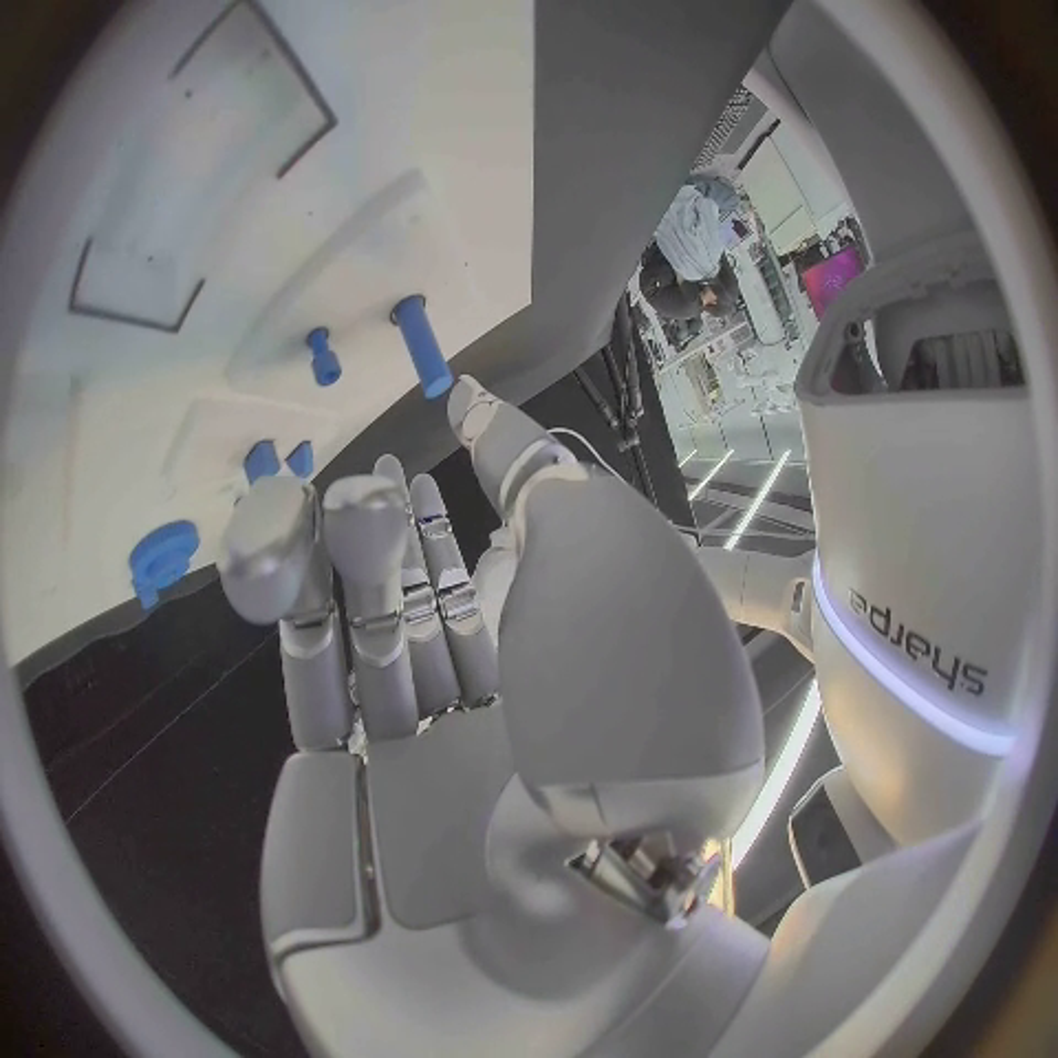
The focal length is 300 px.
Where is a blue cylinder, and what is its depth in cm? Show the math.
Pixel: (408, 314)
Opposite edges: (404, 298), (439, 396)
Span in the image = sqrt((439 - 404)**2 + (396 - 298)**2) = 104 px
Physical span ~ 4.7 cm
Depth = focal length * physical span / span in the image = 300 * 4.7 / 104 = 13.6 cm
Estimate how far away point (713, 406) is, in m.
2.979
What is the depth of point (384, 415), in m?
0.250
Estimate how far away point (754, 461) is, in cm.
336.6
